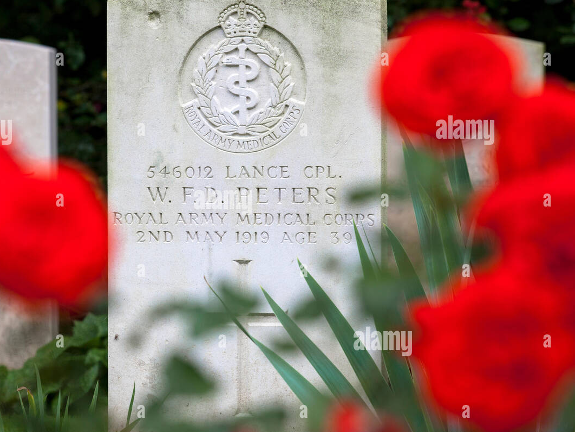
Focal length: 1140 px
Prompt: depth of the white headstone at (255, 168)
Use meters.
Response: 1.563 m

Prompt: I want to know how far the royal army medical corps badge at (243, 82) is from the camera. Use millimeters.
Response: 1572 mm

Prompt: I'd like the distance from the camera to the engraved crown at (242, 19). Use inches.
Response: 61.4 in

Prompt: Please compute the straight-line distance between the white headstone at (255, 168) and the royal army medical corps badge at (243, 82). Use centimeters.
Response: 12.0 cm

